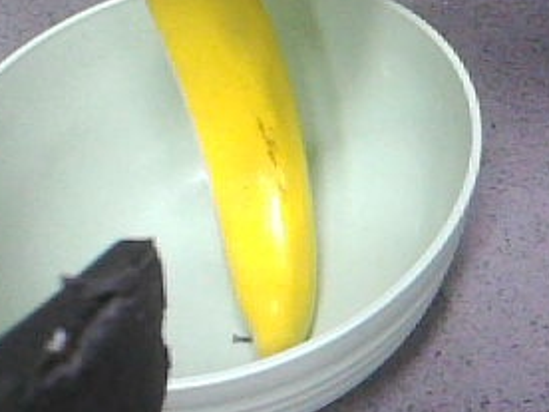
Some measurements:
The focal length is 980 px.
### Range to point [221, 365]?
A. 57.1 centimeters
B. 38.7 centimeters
B

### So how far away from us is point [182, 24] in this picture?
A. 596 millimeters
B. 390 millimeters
B

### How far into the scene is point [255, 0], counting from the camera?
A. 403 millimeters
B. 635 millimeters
A

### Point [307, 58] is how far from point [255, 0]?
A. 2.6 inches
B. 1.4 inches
B

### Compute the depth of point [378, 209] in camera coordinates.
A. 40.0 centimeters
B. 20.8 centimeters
A

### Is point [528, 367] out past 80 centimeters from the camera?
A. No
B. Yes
A

